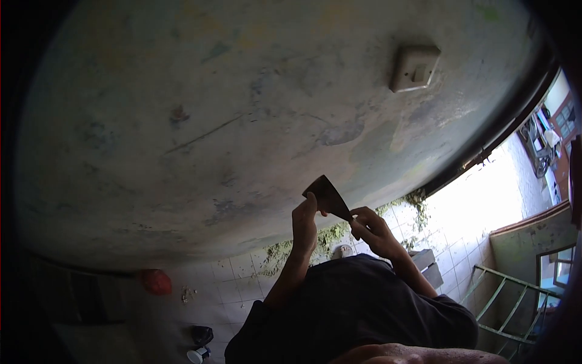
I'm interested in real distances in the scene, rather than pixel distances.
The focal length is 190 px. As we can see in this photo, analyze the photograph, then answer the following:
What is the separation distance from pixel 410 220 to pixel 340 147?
143.2cm

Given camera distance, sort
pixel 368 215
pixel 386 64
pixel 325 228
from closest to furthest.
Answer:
1. pixel 386 64
2. pixel 368 215
3. pixel 325 228

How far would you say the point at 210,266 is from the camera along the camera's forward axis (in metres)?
1.51

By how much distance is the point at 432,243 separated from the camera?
129.6 centimetres

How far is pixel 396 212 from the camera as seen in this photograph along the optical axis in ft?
4.76

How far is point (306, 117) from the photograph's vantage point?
0.818ft

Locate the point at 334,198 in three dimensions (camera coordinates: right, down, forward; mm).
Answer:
(73, 32, 380)

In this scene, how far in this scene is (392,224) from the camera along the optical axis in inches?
56.56

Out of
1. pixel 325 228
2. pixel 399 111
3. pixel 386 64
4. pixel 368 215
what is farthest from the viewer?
pixel 325 228

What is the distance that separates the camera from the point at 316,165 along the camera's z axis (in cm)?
40.1

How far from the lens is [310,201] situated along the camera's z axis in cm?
39.8

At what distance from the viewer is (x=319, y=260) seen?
1.42 meters

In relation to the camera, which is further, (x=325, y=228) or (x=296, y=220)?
(x=325, y=228)

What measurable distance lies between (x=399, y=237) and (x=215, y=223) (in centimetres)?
144.6

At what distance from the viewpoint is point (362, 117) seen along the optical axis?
0.935 ft

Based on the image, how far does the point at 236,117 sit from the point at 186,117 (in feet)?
0.20

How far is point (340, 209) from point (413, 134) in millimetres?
268

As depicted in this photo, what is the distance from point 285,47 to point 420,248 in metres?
1.74

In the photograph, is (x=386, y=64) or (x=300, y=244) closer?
(x=386, y=64)

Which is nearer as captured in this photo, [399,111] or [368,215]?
[399,111]

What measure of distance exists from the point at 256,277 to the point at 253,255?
19.8 cm

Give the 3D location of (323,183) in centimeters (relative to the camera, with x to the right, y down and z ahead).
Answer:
(4.9, 0.1, 36.8)

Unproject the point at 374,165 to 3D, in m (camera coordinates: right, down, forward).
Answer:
(0.219, -0.049, 0.506)
